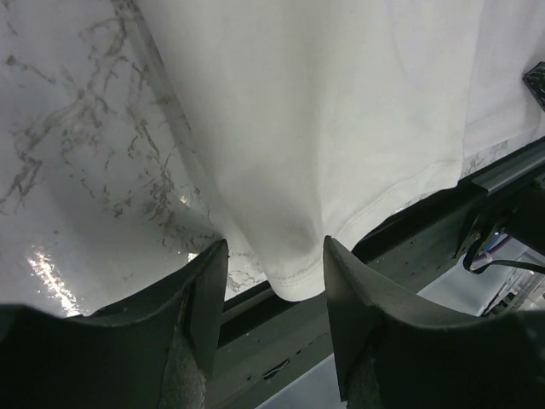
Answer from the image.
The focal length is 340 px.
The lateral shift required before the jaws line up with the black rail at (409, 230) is 111mm to the right.
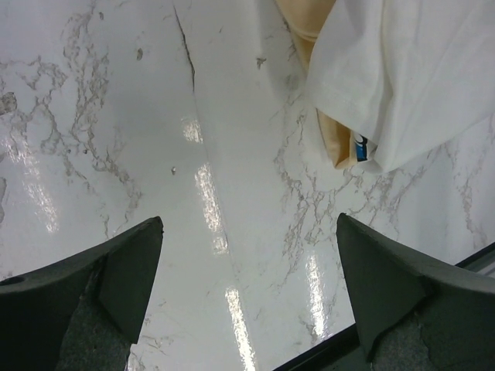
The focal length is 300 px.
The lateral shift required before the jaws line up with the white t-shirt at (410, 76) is 96mm to the right.
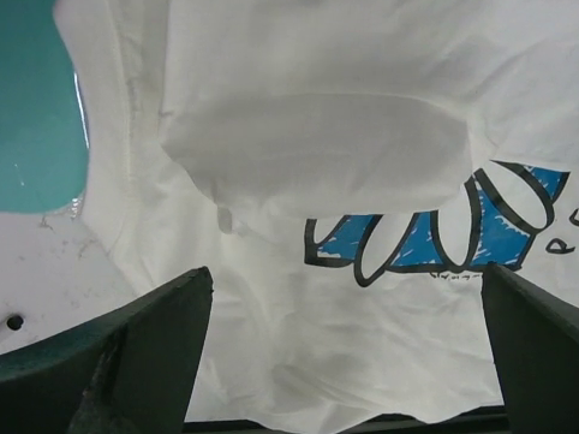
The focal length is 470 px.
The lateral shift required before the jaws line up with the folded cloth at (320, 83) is 17mm to the left.
